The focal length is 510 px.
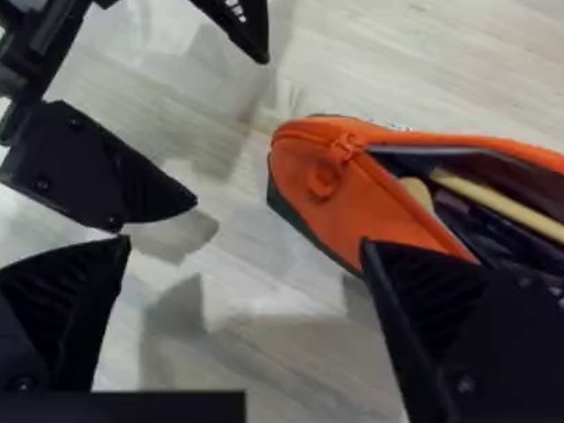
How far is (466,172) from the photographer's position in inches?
12.99

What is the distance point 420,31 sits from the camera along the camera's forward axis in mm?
403

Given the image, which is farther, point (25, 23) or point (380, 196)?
point (380, 196)

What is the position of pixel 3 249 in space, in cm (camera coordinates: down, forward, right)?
(2.8, 36.0, -20.5)

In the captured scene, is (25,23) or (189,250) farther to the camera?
(189,250)

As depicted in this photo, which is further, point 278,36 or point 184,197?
point 278,36

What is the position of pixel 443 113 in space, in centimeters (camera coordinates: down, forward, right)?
(-7.2, 38.7, 11.8)

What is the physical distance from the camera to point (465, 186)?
328 mm

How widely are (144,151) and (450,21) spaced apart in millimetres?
256

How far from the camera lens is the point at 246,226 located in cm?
36.6

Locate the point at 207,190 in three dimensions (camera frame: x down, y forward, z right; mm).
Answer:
(-15, 372, -55)

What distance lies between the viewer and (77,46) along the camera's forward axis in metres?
0.40

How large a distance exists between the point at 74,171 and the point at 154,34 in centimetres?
22.1

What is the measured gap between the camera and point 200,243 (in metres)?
0.36

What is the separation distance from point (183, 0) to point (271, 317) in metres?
0.26

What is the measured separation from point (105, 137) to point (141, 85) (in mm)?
179

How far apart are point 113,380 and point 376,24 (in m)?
0.33

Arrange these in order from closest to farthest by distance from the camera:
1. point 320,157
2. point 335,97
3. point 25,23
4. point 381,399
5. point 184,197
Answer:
point 25,23 → point 184,197 → point 320,157 → point 381,399 → point 335,97

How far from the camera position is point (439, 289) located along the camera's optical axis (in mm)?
147

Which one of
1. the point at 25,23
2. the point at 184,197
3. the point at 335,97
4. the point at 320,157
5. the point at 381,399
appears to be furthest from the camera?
the point at 335,97

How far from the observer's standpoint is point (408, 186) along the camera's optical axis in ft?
1.08

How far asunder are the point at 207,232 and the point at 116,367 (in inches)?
4.41

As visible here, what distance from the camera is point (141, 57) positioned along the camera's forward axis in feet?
1.29
